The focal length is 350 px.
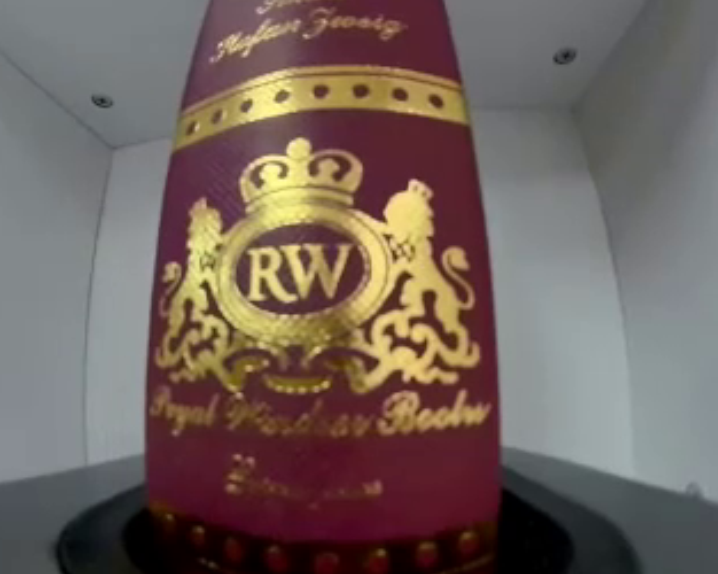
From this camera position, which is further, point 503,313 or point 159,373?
point 503,313

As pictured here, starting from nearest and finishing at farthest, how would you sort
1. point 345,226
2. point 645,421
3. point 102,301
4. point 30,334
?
point 345,226 < point 30,334 < point 645,421 < point 102,301

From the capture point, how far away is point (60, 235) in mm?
183

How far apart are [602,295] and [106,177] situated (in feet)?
1.207

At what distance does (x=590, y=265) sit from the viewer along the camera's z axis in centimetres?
20.5

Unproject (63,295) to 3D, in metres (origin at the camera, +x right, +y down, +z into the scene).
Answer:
(-0.195, 0.007, 0.184)

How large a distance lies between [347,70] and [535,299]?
185mm

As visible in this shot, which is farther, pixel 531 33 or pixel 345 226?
pixel 531 33

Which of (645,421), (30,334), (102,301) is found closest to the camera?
(30,334)

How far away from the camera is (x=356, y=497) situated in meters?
0.055

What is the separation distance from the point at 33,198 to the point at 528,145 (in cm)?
32.8

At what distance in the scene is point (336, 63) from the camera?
64mm

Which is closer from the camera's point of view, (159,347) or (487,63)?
(159,347)

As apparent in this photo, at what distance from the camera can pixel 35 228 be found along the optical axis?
0.531 feet

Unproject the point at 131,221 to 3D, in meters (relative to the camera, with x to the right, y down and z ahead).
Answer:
(-0.165, -0.047, 0.220)

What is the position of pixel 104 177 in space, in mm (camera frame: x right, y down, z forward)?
(-198, -85, 223)

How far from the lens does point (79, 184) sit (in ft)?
0.651

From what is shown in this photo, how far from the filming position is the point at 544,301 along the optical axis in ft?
0.665

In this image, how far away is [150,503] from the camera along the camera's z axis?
62mm

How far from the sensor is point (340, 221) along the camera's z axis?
2.38 inches

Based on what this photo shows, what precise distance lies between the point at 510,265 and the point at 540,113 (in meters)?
0.119

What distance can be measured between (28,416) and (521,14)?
0.362m

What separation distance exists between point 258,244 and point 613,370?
235mm
